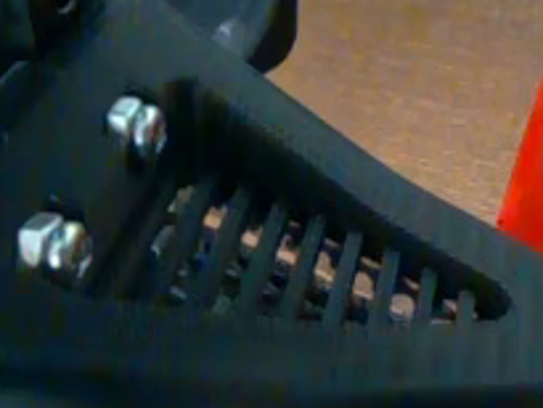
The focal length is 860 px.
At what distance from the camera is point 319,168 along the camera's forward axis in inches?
4.00

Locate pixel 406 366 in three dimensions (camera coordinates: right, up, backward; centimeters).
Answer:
(1.4, -1.7, -8.7)

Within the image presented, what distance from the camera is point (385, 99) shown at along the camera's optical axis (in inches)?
17.37

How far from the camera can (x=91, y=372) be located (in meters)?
0.08

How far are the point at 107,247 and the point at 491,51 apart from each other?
34.2cm

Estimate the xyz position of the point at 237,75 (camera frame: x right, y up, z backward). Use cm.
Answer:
(-0.4, 1.6, -11.0)

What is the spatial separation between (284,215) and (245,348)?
0.02 metres

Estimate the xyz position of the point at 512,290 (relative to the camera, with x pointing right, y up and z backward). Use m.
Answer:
(0.028, -0.010, -0.096)

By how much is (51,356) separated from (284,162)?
0.122 ft

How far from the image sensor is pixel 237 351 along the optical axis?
8.4cm

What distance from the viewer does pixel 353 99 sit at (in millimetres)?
458

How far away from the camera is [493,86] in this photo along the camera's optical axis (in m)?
0.40

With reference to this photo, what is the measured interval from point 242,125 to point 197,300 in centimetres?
2.3

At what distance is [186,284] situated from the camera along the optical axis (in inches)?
3.78

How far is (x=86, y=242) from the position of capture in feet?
0.29

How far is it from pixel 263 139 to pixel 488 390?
3.9cm

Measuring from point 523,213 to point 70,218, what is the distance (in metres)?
0.06

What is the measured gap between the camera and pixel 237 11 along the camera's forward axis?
169mm
